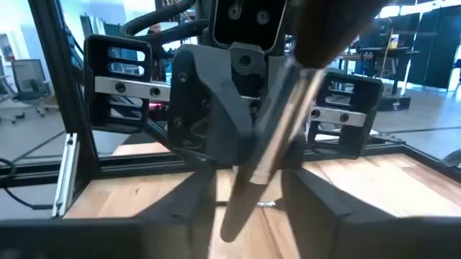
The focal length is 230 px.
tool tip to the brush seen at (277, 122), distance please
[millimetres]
Approximately 42 mm.
